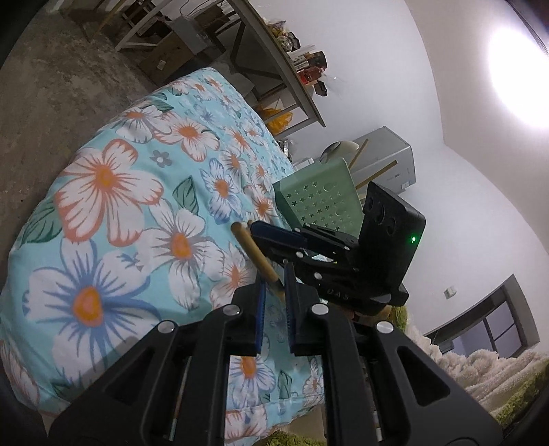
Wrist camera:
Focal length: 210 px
camera-to-point at (329, 170) distance - 32.9 centimetres
camera-to-grey appliance @ (391, 154) distance - 193.9 centimetres
estimated depth of the green star-cut holder @ (319, 199) - 36.1 centimetres
